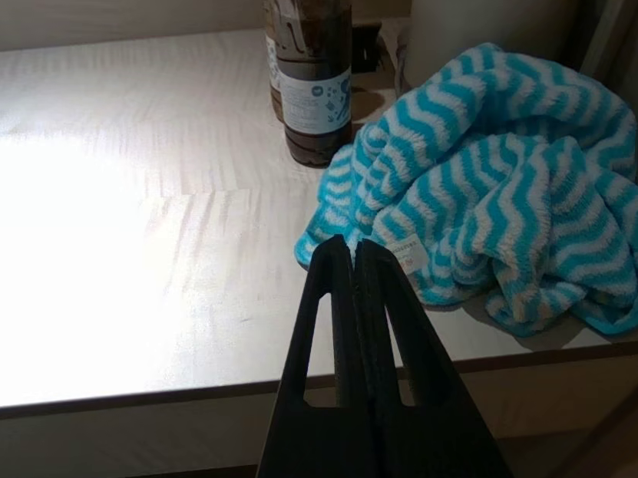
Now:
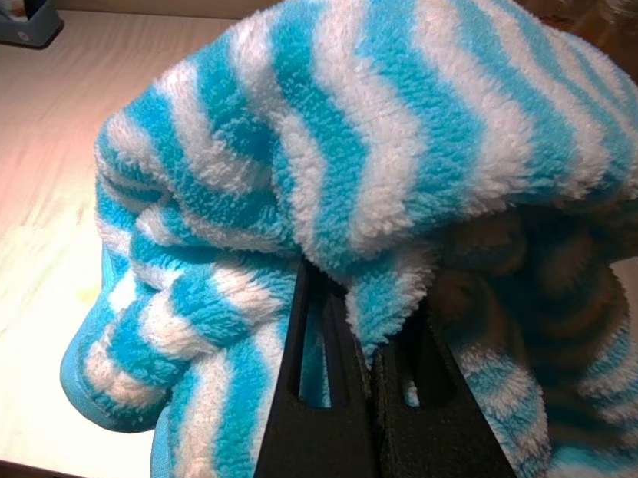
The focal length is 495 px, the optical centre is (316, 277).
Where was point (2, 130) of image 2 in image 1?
out of view
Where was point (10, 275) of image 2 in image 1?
out of view
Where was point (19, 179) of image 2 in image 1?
out of view
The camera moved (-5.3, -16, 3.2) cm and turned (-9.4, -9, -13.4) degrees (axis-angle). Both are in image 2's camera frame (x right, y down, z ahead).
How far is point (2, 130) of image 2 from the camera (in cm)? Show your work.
Match in image 1: out of view, so can't triangulate
Depth ≈ 48.7 cm
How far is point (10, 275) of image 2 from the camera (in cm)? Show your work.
Match in image 1: out of view, so can't triangulate
Depth ≈ 41.6 cm
